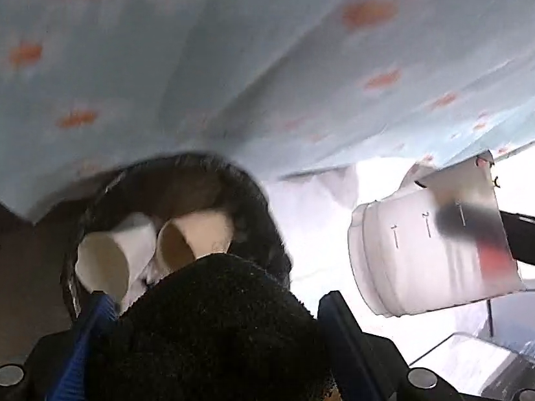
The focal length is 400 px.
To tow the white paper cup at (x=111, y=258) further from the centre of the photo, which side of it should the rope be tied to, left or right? left
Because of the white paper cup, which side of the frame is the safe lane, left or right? right
